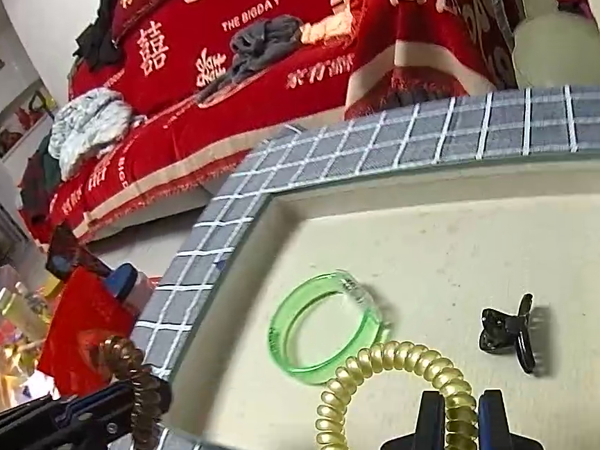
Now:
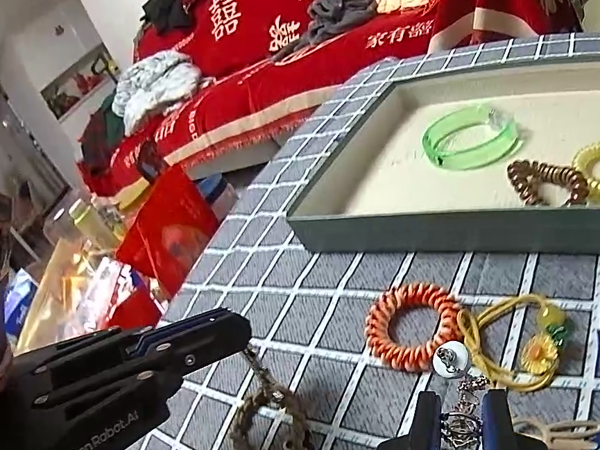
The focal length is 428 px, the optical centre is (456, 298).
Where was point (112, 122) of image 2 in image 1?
[50, 165]
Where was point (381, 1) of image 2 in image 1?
[305, 30]
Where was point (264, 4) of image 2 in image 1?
[191, 36]
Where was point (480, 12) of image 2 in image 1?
[400, 45]
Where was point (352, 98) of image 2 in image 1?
[241, 193]
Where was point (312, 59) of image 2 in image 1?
[233, 101]
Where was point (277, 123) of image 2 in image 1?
[203, 170]
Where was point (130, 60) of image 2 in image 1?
[65, 97]
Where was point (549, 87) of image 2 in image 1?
[449, 197]
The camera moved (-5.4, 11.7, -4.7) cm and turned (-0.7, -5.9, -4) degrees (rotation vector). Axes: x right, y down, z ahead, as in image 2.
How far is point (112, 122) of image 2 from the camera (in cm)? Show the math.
Match in image 1: (50, 165)
Lens distortion: too large to triangulate
Depth by eye ≈ 174.7 cm
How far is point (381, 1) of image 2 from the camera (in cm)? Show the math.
Match in image 1: (305, 30)
Lens distortion: too large to triangulate
Depth by eye ≈ 126.0 cm
